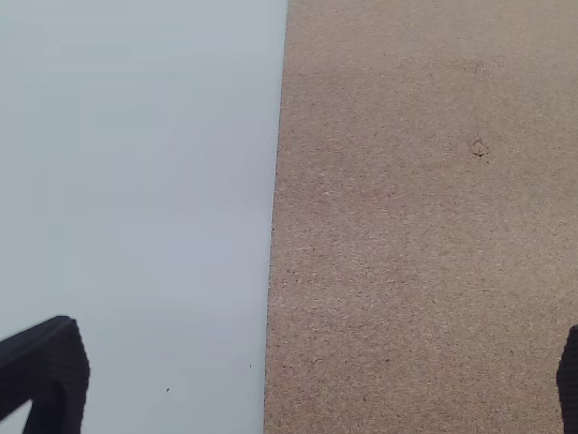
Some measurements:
(1) please estimate depth for the spot at x=207, y=332
In cm, please. No need to be exact.
Solution: Approx. 30 cm
(2) Find the distance between the spot at x=207, y=332 and the spot at x=4, y=51. In cm, please. No need to be exact.
Solution: Approx. 33 cm
(3) Compute the norm of the vector from the spot at x=464, y=319 to the spot at x=49, y=393. In cm, please. No need to be exact.
Solution: Approx. 24 cm
(4) how far is it the spot at x=429, y=217 to the spot at x=465, y=117
In cm, please. No need to be exact.
Solution: Approx. 8 cm
(5) From where this photo was taken, how far away is the spot at x=49, y=393 (cm)? No need to be exact.
Solution: Approx. 9 cm
(6) Less than 60 cm between the lens and the spot at x=464, y=319? Return a boolean.
Solution: True
(7) For this image, is the camera closer to the spot at x=465, y=117 or not, when compared with the spot at x=192, y=48? Return a boolean.
Solution: True
